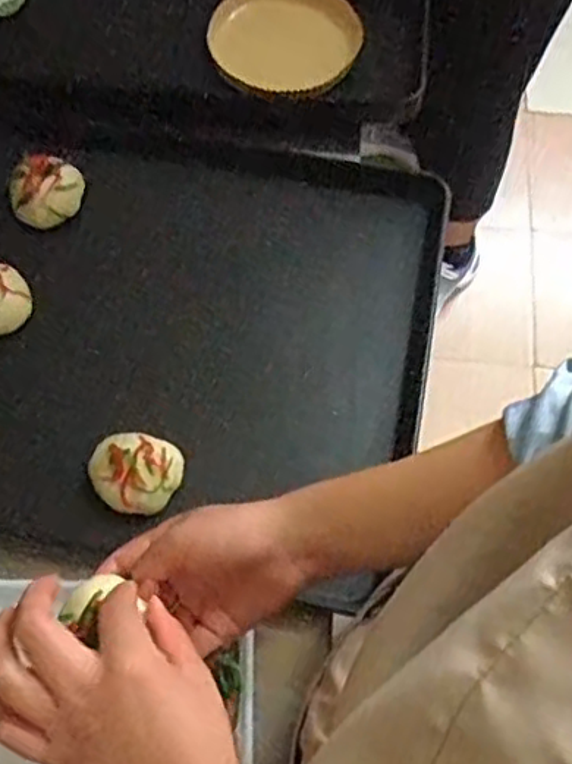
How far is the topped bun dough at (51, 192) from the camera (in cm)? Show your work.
Endpoints: (42, 153), (43, 232)
Actual span ≈ 7.1 cm
Span in pixels = √((43 − 42)² + (232 − 153)²) = 79 px
Focal length ≈ 830 px
Depth = focal length × actual span ÷ span in pixels = 830 × 7.1 ÷ 79 = 74.6 cm
